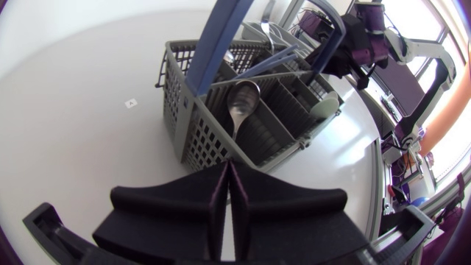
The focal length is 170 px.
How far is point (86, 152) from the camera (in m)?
0.155
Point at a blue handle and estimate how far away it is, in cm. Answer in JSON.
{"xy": [318, 65], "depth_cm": 23.8}
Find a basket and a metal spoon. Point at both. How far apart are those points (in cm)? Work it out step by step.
Basket: pixel (278, 129), depth ≈ 16.8 cm
Metal spoon: pixel (244, 93), depth ≈ 15.8 cm
Gap in the image plane ≈ 5.1 cm
Depth gap = 16.8 − 15.8 = 1.0 cm
Straight-line distance = √(gap in the image plane² + depth gap²) = √(5.1² + 1.0²) = 5.2 cm
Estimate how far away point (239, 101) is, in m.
0.159
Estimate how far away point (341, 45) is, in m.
0.223
